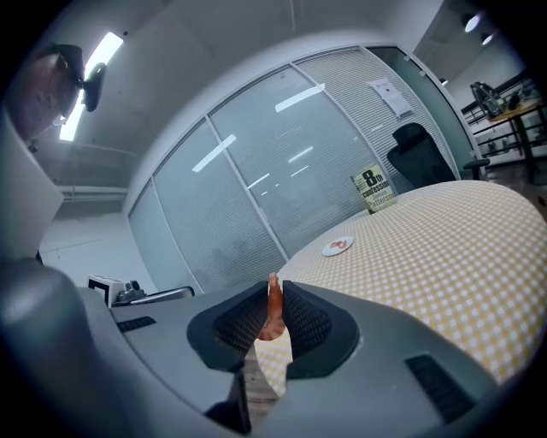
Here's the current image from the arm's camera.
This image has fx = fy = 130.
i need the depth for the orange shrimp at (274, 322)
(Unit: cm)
Close to 9.6 centimetres.
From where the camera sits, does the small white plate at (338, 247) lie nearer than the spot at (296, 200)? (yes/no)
Yes
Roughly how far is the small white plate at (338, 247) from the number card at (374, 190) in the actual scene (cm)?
Approximately 40.0 centimetres.
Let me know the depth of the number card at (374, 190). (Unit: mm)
Close to 605 millimetres.
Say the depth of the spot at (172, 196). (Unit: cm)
I'd estimate 126.4 centimetres.
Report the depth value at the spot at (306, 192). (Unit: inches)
Maybe 39.6 inches.
